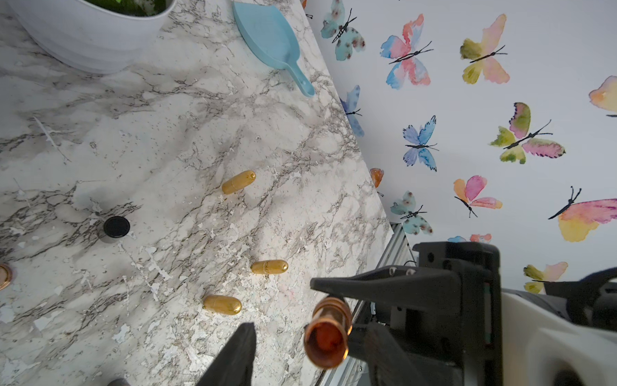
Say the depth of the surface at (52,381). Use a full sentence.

From where the picture was taken, the surface at (52,381) is about 19.5 centimetres away.

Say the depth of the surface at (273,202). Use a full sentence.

From where the picture was taken, the surface at (273,202) is about 41.1 centimetres away.

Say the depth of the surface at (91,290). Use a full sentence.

From where the picture was taken, the surface at (91,290) is about 22.5 centimetres away.

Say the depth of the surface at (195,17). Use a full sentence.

From where the picture was taken, the surface at (195,17) is about 38.2 centimetres away.

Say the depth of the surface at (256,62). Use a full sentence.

From where the picture was taken, the surface at (256,62) is about 45.6 centimetres away.

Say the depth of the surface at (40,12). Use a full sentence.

From where the picture was taken, the surface at (40,12) is about 19.0 centimetres away.

